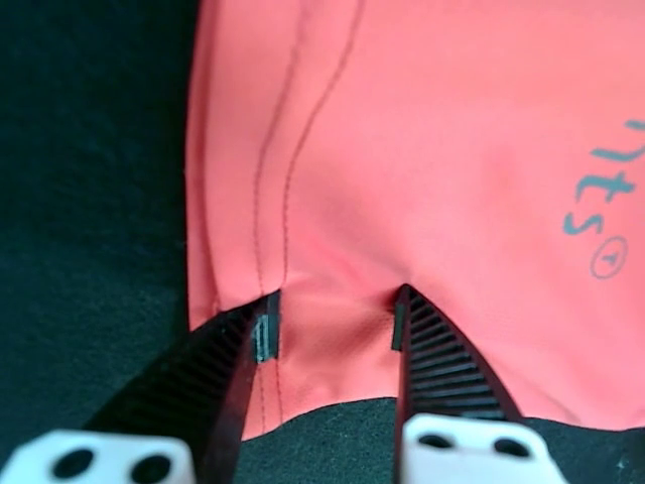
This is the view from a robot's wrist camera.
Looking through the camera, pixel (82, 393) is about 143 mm away.
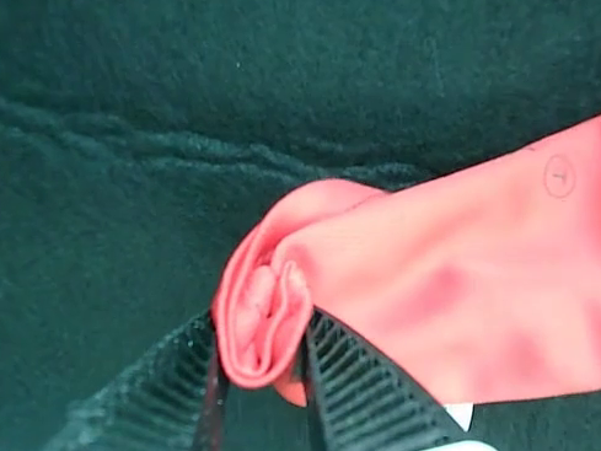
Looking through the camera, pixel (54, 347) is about 180 mm away.
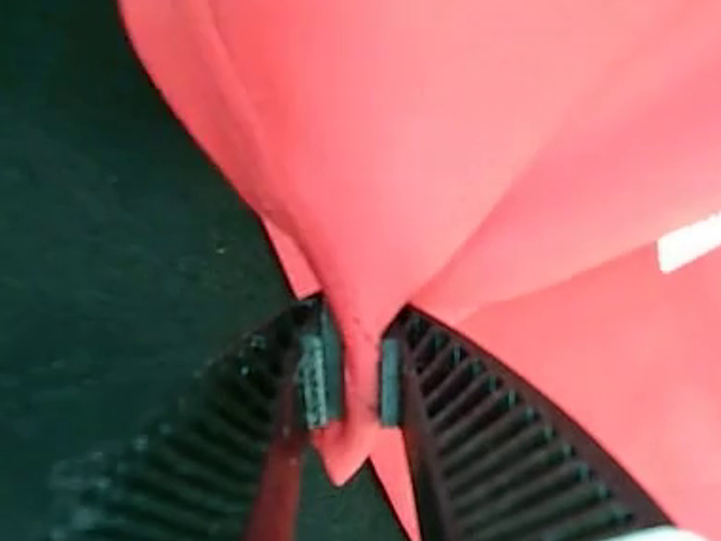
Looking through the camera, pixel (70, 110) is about 160 mm away.
